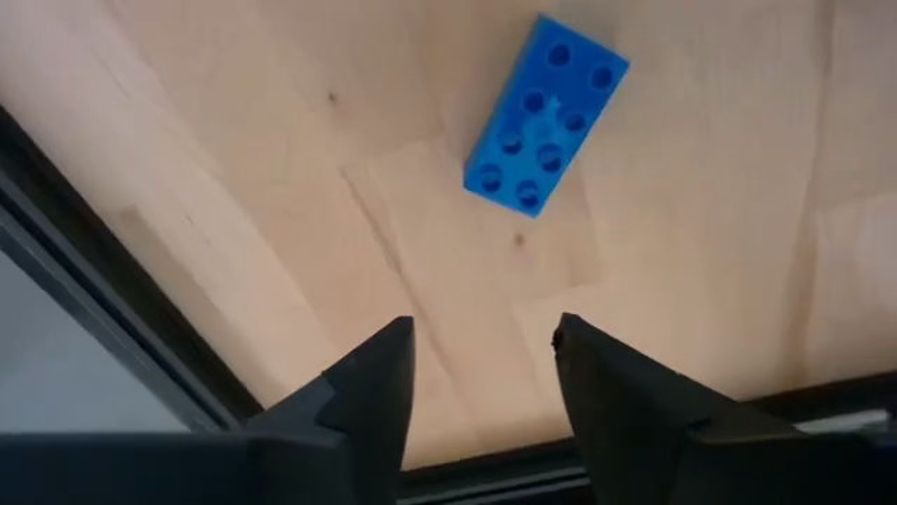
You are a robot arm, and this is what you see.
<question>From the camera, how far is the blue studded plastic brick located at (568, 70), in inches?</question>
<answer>6.0 inches.</answer>
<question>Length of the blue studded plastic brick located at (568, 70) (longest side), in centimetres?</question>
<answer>That's around 6.6 centimetres.</answer>
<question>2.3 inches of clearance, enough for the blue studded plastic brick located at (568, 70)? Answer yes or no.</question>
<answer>yes</answer>
